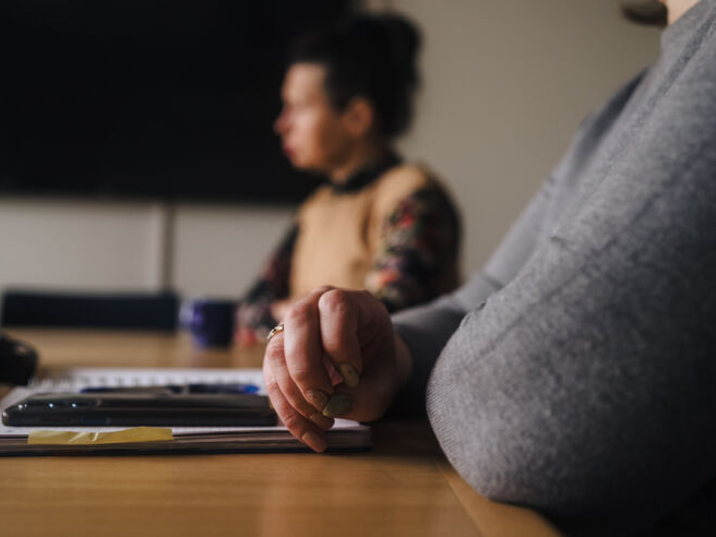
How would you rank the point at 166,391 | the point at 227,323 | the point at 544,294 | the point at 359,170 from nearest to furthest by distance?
the point at 544,294
the point at 166,391
the point at 227,323
the point at 359,170

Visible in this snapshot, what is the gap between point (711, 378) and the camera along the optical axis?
0.85 ft

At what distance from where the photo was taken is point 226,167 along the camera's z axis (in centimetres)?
215

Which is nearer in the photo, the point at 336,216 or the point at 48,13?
the point at 336,216

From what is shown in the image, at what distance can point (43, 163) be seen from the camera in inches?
82.0

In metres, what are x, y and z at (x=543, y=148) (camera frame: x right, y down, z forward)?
(0.74, -0.48, 2.35)

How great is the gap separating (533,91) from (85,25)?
171 centimetres

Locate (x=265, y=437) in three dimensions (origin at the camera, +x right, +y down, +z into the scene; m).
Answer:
(-0.06, 0.11, 0.38)

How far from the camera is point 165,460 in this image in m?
0.35

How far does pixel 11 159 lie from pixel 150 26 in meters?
0.70

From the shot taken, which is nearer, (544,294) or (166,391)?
(544,294)

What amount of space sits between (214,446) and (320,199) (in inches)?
53.5

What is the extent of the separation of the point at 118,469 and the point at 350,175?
1.23 m

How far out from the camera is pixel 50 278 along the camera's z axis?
2.13 meters

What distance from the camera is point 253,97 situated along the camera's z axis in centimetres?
217

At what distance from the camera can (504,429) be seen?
29 cm

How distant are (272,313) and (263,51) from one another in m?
1.27

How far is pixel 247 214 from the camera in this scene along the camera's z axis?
86.2 inches

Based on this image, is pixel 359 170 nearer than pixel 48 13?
Yes

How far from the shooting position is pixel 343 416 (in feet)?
1.29

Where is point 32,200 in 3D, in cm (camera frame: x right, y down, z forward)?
(-120, -25, 212)

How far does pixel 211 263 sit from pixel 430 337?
1771 mm

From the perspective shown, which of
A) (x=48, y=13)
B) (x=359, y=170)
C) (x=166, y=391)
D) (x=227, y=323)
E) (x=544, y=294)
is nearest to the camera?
(x=544, y=294)
